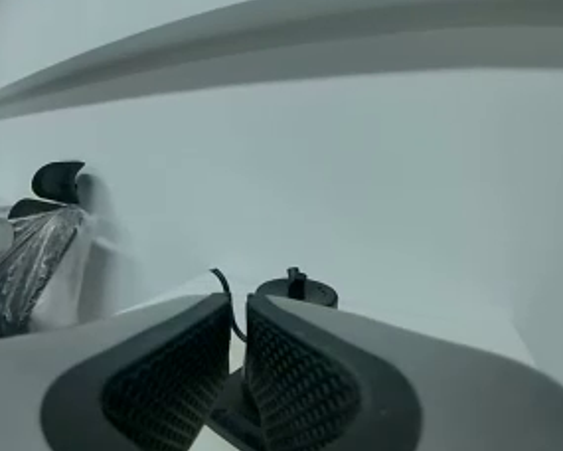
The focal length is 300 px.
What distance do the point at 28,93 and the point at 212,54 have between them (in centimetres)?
139.3

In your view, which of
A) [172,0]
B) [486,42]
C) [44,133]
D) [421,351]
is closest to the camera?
[421,351]

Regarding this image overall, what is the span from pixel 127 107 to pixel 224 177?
50.1 cm

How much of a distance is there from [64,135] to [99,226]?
50.1cm

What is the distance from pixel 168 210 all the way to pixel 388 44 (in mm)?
790

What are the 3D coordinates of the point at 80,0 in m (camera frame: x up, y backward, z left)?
(0.833, -0.773, 0.777)

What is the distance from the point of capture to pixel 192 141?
0.842 meters

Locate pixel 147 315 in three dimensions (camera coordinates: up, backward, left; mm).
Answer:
(-31, -93, 43)

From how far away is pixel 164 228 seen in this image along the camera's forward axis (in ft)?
3.086

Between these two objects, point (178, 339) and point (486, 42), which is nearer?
point (178, 339)

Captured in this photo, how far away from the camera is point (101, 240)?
109.4 cm

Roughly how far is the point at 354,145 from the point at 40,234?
3.534 ft

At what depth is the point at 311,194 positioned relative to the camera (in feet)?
2.408

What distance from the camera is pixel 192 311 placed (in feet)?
0.330

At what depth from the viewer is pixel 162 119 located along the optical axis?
87.6 cm

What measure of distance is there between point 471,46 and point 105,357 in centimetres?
77.3

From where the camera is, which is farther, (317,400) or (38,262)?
(38,262)

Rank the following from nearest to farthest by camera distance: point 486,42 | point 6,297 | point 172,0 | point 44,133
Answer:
1. point 486,42
2. point 172,0
3. point 6,297
4. point 44,133

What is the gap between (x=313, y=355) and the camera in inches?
3.32

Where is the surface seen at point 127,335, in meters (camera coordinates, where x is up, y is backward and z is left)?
(-0.033, -0.080, 0.043)

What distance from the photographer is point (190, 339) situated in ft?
0.303

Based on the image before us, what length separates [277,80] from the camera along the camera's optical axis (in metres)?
0.709
